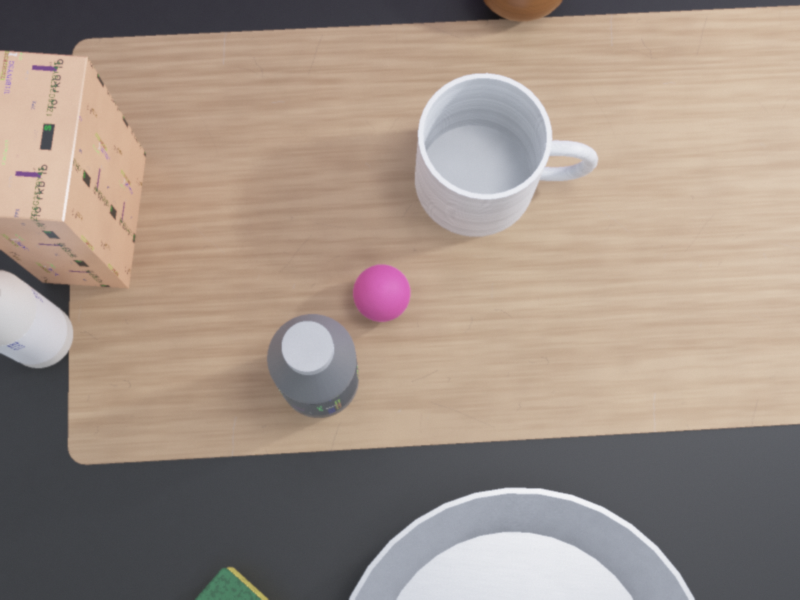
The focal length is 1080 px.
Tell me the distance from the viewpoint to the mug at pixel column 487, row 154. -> 31.0 inches
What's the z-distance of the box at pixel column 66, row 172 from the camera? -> 24.2 inches
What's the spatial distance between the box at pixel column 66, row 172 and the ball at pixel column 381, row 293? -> 8.7 inches
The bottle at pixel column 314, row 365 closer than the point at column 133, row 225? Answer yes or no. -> Yes
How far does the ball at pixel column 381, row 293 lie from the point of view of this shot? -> 28.6 inches
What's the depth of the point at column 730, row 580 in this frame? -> 28.6 inches
